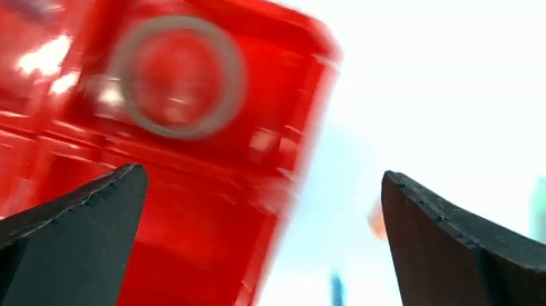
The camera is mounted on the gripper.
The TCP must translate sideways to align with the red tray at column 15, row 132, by 15.0 centimetres to the left.
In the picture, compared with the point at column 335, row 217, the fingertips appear higher.
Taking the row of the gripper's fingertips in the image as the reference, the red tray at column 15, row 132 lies above it.
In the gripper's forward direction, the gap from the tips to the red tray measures 7.7 centimetres.
